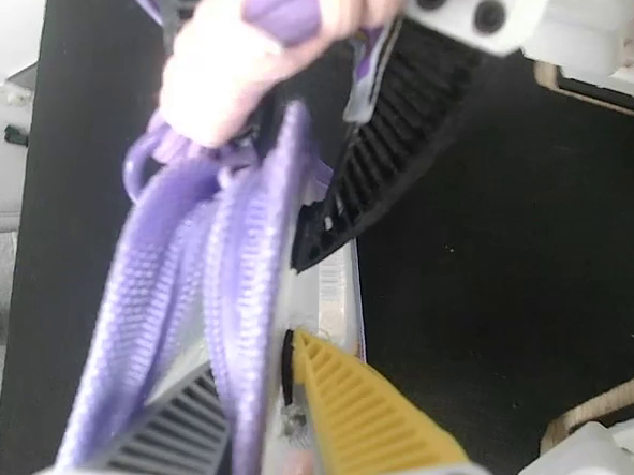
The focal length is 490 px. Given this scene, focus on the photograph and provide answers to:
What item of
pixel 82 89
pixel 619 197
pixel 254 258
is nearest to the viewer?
pixel 254 258

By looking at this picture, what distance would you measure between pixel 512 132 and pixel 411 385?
0.460 ft

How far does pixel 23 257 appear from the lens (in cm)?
50.7

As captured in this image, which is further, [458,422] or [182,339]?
[458,422]

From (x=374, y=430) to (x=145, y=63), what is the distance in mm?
409

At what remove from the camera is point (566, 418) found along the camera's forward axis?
0.219 metres

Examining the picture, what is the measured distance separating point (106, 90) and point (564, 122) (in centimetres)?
38.7

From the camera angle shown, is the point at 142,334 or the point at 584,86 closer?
the point at 142,334

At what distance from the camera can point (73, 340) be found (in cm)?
44.5

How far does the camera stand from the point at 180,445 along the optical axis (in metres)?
0.090

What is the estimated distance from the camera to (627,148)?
8.49 inches

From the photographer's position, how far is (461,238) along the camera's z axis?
0.834 ft

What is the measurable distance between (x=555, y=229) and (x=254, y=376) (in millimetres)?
182

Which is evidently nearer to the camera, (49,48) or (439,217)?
(439,217)

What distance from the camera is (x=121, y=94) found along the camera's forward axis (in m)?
0.435

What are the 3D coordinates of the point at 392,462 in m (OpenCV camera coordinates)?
(0.013, 0.039, 0.085)

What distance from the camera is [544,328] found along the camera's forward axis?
22.9 centimetres

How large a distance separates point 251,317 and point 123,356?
0.029m

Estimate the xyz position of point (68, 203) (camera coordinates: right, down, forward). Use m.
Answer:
(-0.241, -0.033, 0.469)

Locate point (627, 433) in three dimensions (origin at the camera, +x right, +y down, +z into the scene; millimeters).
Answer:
(124, 79, 198)

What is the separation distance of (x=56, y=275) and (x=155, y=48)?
0.234 metres

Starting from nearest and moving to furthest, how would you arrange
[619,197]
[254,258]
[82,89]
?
[254,258] < [619,197] < [82,89]

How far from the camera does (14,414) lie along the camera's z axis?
1.617 feet
